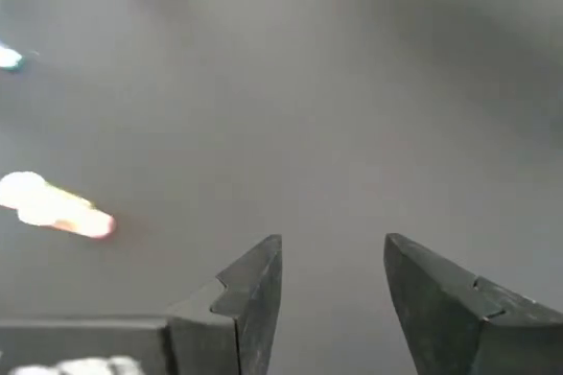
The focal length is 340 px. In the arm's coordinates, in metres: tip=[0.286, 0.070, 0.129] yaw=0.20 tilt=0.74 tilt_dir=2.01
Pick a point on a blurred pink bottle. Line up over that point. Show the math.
Blurred pink bottle: at (54, 208)
Going straight down, the gripper lands at: (356, 282)
Error right in the picture ≈ -0.212 m
Error up in the picture ≈ 0.049 m
Picture right, in the arm's axes = (cos(yaw), sin(yaw)) = (cos(0.20), sin(0.20)) = (0.980, 0.199)
Picture up, in the arm's axes = (-sin(yaw), cos(yaw)) = (-0.199, 0.980)
Move = error right · picture right + error up · picture up = -0.212 · (0.980, 0.199) + 0.049 · (-0.199, 0.980) = (-0.218, 0.006) m
Target = tip + move = (0.286, 0.070) + (-0.218, 0.006) = (0.068, 0.076) m
Distance to move = √((-0.218)² + 0.006²) = 0.218 m
Lined up to begin with (within 0.02 m)? 0.218 ≥ 0.02, so no
